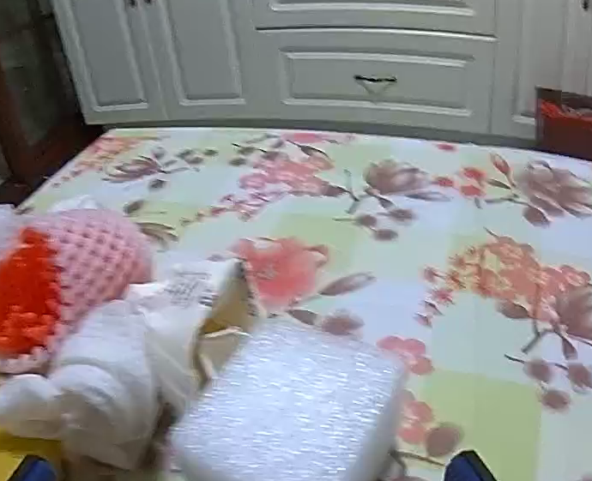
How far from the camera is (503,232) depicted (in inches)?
12.88

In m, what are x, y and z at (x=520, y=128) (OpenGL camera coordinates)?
(0.709, 0.372, -1.551)

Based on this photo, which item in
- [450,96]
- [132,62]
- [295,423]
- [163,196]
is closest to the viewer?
[295,423]

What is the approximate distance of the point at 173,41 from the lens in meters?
1.70

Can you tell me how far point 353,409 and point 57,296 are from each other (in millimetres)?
130

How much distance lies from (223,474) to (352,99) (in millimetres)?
1617

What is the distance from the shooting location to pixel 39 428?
18.3 cm

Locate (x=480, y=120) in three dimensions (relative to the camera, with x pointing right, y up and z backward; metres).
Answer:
(0.581, 0.391, -1.579)

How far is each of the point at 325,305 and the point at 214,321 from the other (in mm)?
90

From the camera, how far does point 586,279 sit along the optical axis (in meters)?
0.28

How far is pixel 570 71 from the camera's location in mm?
1393

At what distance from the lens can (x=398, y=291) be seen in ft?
0.95

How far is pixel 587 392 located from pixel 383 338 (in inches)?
4.26

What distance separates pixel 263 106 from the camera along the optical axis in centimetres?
176.8

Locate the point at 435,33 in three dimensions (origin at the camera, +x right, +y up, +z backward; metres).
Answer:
(0.420, 0.626, -1.465)

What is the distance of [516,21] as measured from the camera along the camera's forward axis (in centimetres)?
136.7

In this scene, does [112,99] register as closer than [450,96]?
No

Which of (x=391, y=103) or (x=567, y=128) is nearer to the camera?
(x=567, y=128)

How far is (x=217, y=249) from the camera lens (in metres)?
0.34

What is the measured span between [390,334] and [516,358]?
0.07 metres

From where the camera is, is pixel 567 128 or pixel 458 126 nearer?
pixel 567 128

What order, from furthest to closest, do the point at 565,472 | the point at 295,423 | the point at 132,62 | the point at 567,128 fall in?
the point at 132,62 > the point at 567,128 > the point at 565,472 > the point at 295,423

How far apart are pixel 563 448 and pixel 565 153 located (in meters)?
1.35
